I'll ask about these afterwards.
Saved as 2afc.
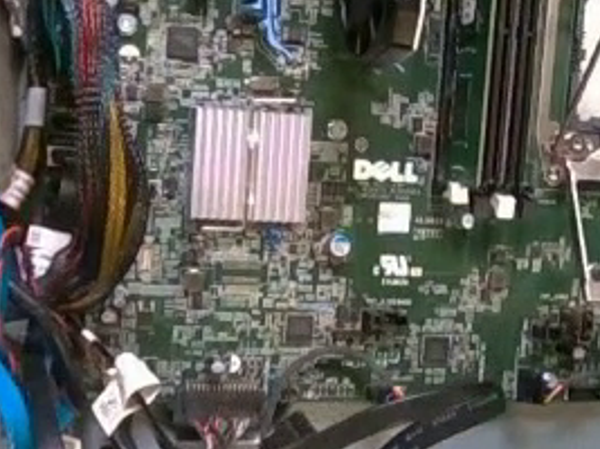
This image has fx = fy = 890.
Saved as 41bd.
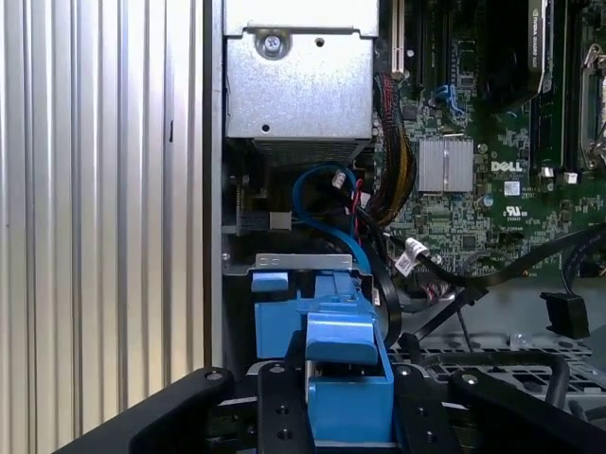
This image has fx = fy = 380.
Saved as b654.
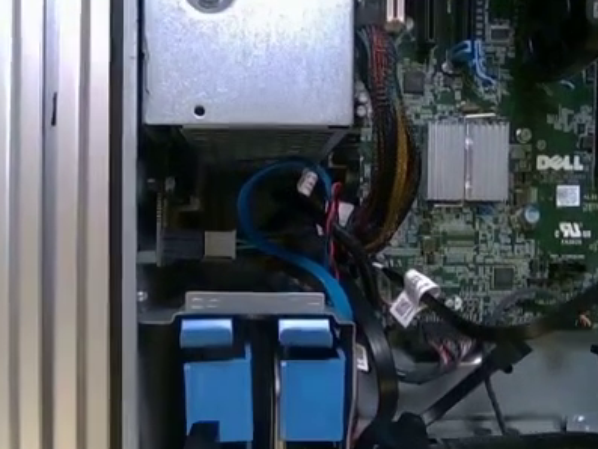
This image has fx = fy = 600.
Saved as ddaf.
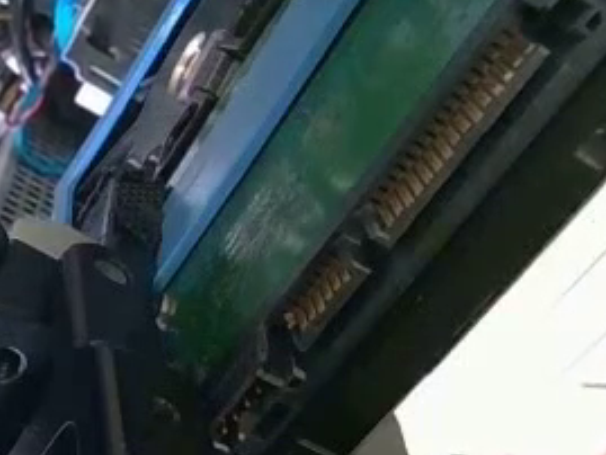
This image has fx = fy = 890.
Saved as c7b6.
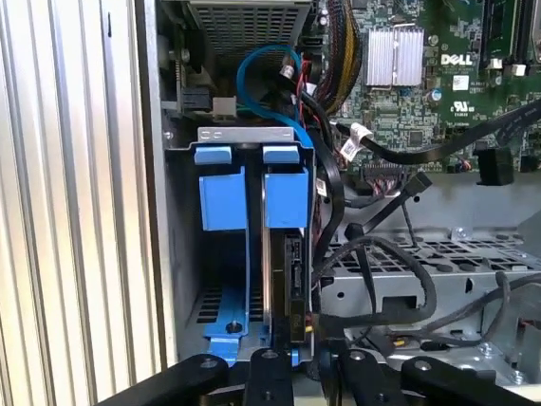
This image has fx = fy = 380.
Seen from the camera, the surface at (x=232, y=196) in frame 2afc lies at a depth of 329 millimetres.
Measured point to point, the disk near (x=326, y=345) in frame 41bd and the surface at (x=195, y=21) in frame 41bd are 322 millimetres apart.
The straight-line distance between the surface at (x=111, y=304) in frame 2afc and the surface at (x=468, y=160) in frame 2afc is 142 millimetres.
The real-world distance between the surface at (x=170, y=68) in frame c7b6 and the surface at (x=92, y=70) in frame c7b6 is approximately 173 millimetres.
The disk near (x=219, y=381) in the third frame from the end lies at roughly 185 millimetres from the camera.
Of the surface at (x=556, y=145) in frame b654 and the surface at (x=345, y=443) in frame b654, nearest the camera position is the surface at (x=345, y=443) in frame b654.
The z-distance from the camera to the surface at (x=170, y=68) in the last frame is 182 millimetres.
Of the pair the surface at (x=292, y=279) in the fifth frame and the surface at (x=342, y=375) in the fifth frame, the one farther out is the surface at (x=292, y=279) in the fifth frame.
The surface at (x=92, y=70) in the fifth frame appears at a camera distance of 316 millimetres.
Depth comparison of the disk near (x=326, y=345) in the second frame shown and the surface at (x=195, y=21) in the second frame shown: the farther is the surface at (x=195, y=21) in the second frame shown.
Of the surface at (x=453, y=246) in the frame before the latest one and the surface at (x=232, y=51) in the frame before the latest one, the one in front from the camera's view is the surface at (x=453, y=246) in the frame before the latest one.
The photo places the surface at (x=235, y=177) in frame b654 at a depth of 260 millimetres.
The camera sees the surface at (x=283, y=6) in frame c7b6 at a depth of 161 millimetres.
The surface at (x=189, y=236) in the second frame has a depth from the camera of 328 millimetres.
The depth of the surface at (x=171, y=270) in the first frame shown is 332 millimetres.
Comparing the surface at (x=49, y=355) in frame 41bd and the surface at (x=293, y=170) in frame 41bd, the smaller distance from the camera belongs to the surface at (x=293, y=170) in frame 41bd.
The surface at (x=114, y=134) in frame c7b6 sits 325 millimetres from the camera.
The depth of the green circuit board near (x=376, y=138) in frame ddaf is 103 millimetres.
